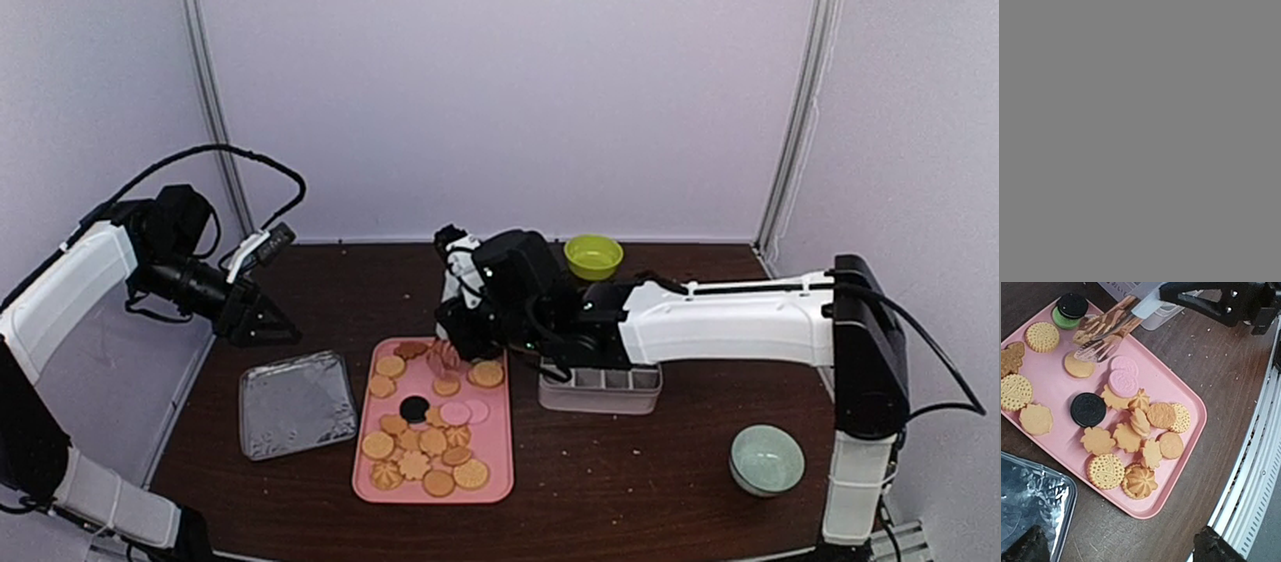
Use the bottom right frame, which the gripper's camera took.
Ignoring sideways offset, the pink tray at (1054, 385) is ahead of the fingertips along the tool axis by 9.5 inches.
Looking down the gripper's axis, the fingertips are behind the cookies at (1106, 471) by 7.2 inches.
Relative to my fingers, the pink tray at (1054, 385) is on my left.
